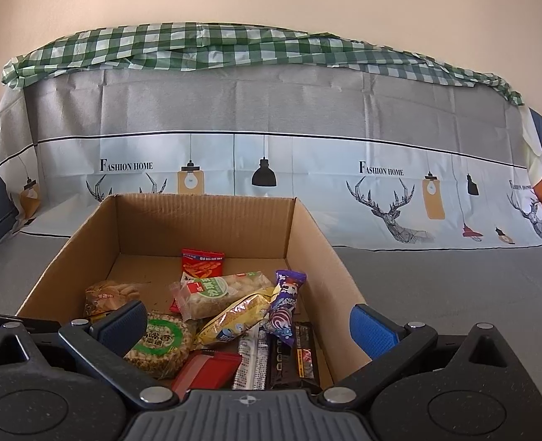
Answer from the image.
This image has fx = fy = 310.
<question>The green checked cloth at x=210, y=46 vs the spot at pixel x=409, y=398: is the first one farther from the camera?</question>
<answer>Yes.</answer>
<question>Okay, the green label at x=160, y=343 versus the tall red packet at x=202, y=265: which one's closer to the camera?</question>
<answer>The green label.</answer>
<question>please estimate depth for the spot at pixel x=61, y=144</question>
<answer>Approx. 59.4 centimetres.</answer>
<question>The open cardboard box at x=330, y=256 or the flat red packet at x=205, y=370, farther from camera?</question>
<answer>The open cardboard box.</answer>
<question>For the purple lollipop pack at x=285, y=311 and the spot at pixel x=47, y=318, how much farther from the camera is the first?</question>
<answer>Approx. 9.9 centimetres.</answer>
